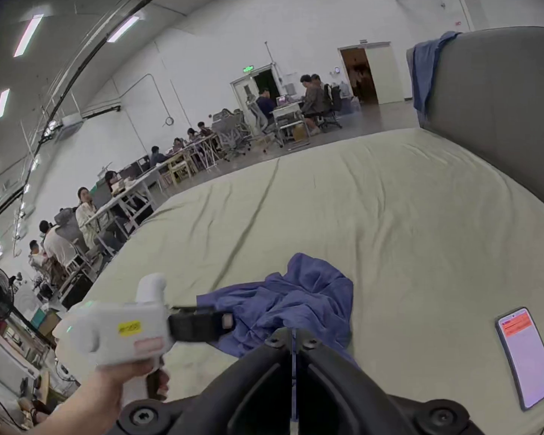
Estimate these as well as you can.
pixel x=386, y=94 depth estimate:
5.556 meters
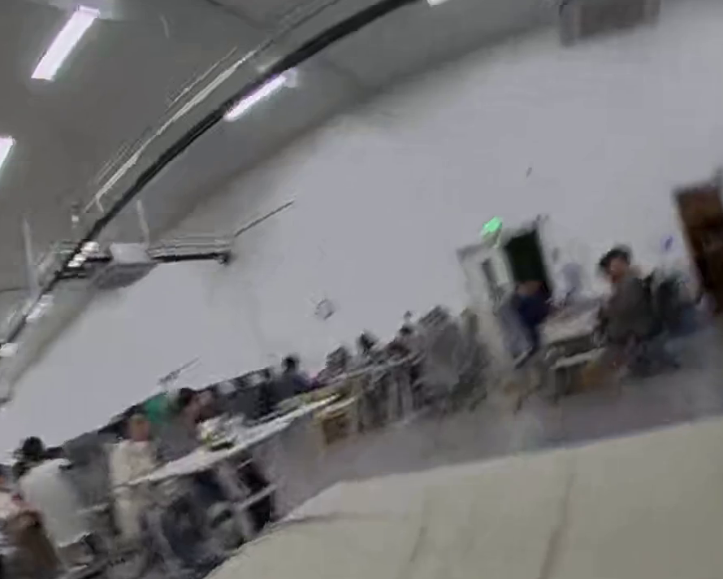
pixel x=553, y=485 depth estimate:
1.057 meters
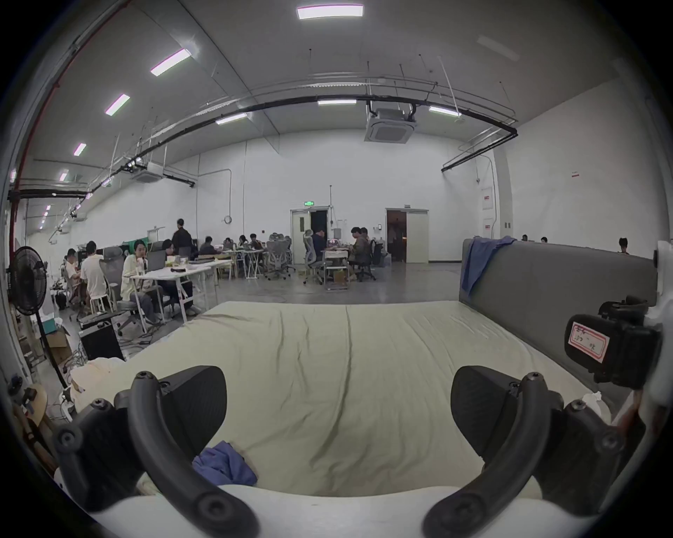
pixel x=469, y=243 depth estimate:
1.284 meters
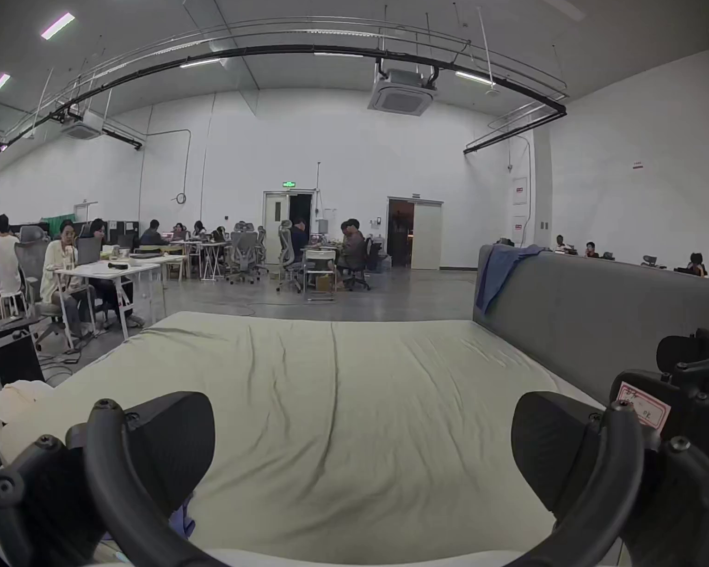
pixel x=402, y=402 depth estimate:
0.818 meters
